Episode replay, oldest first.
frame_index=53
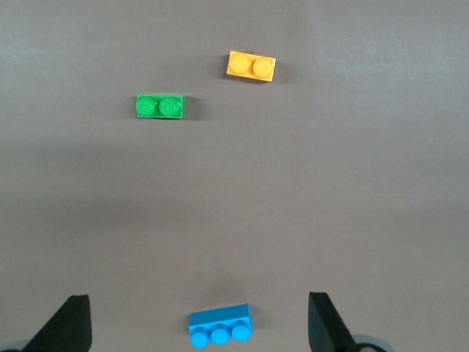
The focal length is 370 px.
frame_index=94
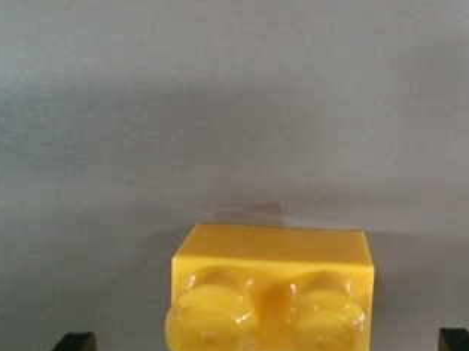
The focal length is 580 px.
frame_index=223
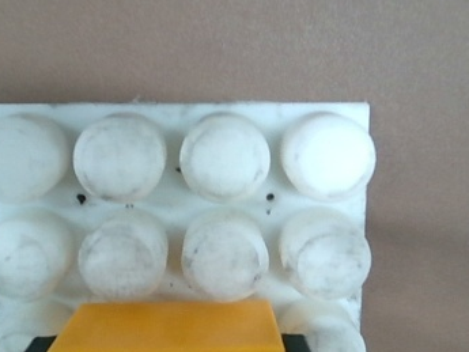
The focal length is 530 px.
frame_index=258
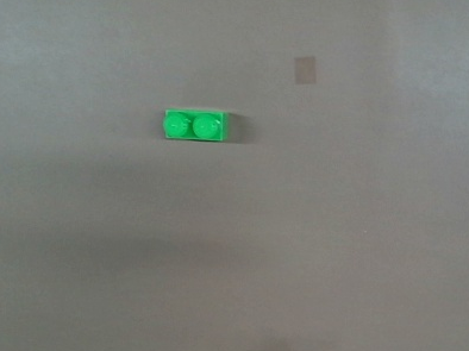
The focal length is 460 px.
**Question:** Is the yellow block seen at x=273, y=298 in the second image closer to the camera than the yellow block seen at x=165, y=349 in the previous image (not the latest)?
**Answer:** nope

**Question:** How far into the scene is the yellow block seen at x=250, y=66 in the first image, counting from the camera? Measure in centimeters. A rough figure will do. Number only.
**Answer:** 49

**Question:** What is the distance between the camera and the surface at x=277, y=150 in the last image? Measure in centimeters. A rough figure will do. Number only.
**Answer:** 54

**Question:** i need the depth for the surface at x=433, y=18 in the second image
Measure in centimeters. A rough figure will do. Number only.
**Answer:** 19

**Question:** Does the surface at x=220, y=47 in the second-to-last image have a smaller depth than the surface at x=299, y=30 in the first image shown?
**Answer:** yep

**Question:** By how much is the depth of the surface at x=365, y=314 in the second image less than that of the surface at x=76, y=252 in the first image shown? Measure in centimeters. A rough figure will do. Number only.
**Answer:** 41

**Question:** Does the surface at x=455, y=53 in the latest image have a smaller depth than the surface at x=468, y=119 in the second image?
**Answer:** nope

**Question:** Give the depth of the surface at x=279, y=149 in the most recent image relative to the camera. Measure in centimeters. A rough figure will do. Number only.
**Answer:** 54

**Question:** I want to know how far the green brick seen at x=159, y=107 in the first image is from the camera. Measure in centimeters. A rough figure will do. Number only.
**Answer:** 49

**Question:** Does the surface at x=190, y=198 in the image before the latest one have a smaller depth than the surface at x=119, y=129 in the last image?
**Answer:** yep

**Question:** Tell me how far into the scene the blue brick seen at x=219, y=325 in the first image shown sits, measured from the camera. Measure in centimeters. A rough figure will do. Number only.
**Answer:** 57

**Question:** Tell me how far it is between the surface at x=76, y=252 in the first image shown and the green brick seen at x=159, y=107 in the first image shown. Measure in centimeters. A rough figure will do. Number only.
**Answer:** 28

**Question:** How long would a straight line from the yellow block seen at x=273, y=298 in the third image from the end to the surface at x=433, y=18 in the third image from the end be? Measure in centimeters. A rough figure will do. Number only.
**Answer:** 11

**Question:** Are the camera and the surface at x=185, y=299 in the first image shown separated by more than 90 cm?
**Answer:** nope

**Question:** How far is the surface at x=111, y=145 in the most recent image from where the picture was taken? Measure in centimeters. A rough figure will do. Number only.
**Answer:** 57

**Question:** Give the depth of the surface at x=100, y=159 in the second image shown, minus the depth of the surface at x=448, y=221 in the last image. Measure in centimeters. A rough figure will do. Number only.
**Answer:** -31

